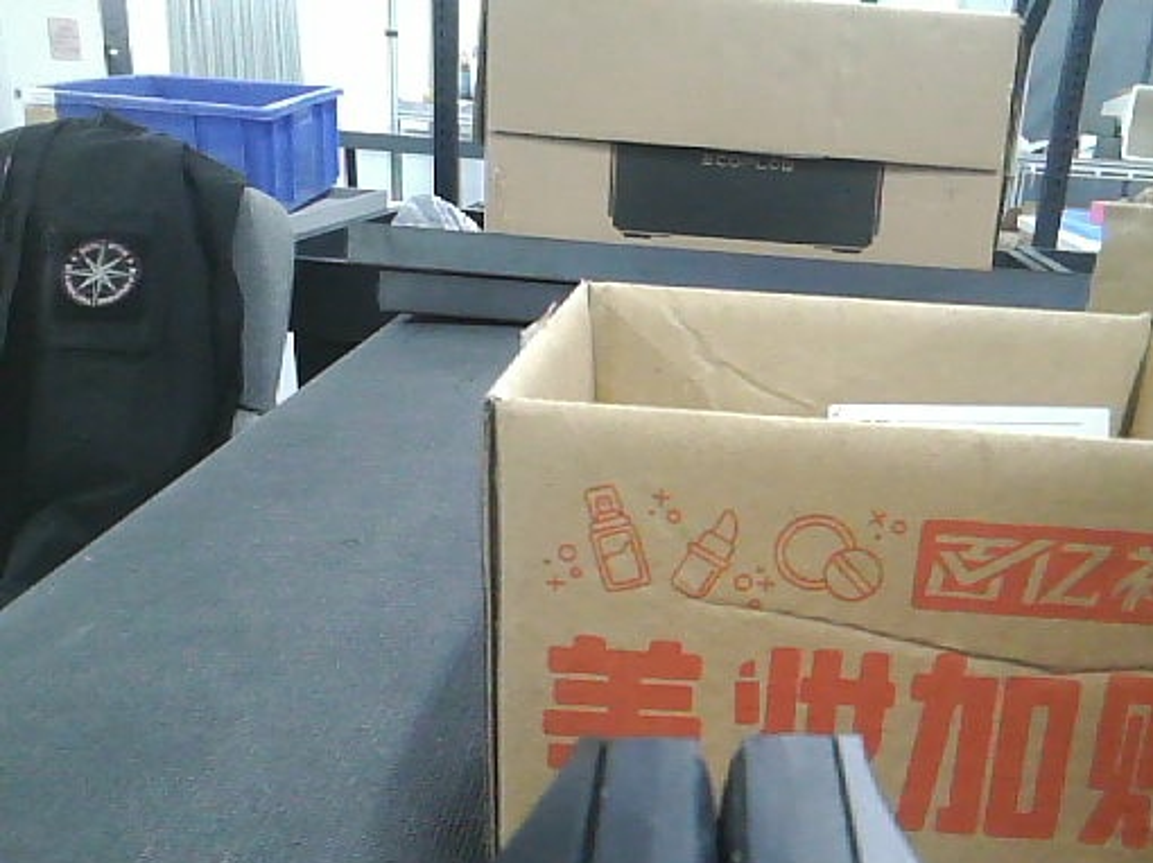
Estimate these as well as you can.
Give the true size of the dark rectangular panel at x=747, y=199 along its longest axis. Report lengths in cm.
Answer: 23.0 cm
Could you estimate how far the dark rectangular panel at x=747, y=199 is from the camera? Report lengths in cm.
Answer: 96.7 cm
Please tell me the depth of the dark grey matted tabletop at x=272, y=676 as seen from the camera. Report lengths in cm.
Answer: 43.0 cm
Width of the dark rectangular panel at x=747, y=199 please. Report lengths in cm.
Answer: 7.1 cm
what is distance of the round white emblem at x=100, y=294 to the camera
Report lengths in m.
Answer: 1.042 m
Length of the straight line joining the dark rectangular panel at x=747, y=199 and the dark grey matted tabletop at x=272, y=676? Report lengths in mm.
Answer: 660 mm
